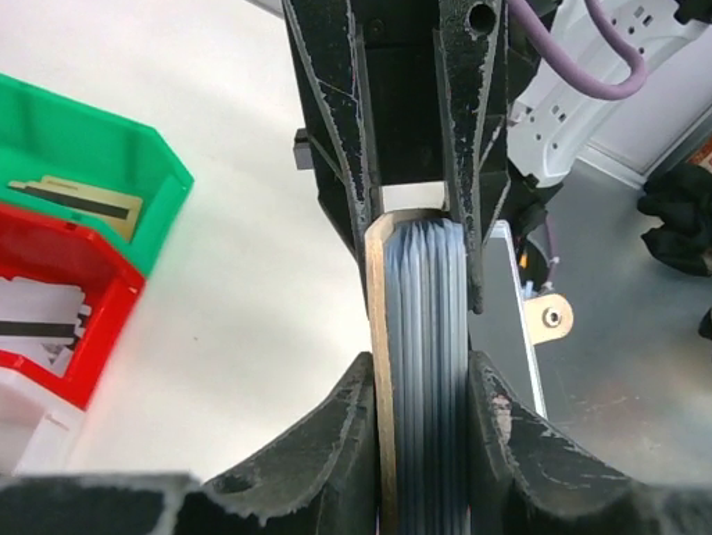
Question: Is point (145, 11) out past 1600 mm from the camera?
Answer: No

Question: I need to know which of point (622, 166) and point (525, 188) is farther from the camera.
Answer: Point (622, 166)

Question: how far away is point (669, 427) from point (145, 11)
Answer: 784 mm

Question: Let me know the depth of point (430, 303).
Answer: 118 mm

